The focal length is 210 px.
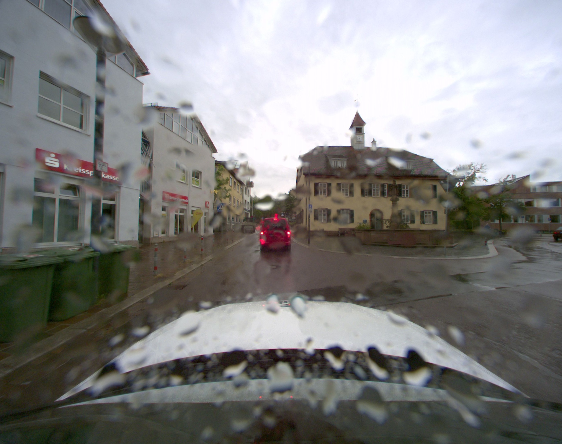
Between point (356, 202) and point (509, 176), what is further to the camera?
point (509, 176)

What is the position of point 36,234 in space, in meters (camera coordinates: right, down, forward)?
(-8.89, 0.48, 7.54)

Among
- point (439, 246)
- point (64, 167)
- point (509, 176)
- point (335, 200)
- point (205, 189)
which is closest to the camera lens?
point (64, 167)

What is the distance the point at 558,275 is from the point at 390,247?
22.5 ft

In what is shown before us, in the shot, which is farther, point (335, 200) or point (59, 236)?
point (335, 200)

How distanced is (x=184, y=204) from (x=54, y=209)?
1001cm

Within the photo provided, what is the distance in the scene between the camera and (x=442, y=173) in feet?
81.7

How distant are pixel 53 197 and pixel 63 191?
0.55m

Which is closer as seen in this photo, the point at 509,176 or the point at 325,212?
the point at 325,212

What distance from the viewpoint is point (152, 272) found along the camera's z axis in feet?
19.7

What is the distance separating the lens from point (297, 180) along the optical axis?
34448 mm

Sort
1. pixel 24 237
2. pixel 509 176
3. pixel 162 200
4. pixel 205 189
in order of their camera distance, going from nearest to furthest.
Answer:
1. pixel 24 237
2. pixel 162 200
3. pixel 205 189
4. pixel 509 176

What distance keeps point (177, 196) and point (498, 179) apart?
152ft

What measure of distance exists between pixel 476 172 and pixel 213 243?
38031 mm

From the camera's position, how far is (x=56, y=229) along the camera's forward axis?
795 centimetres

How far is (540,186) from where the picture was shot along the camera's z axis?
6051 centimetres

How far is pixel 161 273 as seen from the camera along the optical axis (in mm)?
6160

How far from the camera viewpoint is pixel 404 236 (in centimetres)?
1262

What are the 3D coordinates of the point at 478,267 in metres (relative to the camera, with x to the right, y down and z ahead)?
(6.56, 1.57, 7.12)

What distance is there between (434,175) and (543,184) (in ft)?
220

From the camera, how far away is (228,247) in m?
13.4

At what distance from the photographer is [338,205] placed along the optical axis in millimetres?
24599

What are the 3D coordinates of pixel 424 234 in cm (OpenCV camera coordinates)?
(881, 84, 1326)
